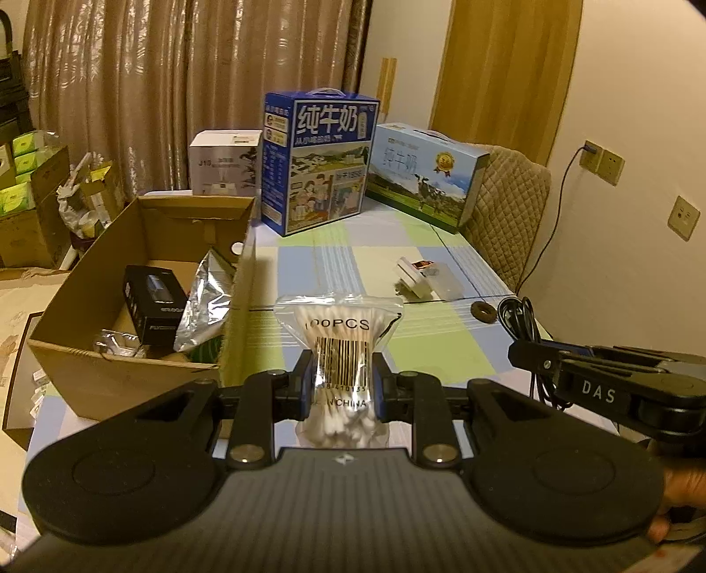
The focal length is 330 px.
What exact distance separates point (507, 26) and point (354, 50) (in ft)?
2.83

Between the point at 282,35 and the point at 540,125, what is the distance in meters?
1.20

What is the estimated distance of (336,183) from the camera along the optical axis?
2.250 feet

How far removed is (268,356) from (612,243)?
1.00 metres

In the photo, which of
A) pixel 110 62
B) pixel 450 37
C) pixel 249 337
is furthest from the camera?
pixel 110 62

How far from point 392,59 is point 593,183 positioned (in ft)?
2.71

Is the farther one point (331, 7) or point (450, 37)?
point (331, 7)

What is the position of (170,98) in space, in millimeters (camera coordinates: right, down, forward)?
(-851, -881, 1266)

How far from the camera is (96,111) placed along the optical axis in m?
1.17

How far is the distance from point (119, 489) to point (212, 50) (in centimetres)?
173.5

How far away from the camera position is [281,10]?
1154 mm

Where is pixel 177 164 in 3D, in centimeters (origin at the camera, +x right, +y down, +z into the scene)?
(-86.0, -59.0, 147.2)

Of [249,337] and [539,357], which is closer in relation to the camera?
[539,357]

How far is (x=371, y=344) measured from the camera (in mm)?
148

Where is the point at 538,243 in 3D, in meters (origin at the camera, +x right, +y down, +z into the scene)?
(0.720, -0.131, 1.073)

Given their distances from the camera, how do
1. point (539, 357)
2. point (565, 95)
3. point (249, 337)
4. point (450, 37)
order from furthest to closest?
point (565, 95), point (450, 37), point (249, 337), point (539, 357)

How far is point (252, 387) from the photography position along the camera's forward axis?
89 mm

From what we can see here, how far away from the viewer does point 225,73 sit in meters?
1.29

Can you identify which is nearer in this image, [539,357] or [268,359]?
[539,357]

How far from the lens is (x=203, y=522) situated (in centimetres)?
3.9

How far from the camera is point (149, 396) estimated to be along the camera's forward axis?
25.4cm

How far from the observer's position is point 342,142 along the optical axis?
0.63 m

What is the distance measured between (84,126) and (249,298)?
1.66m
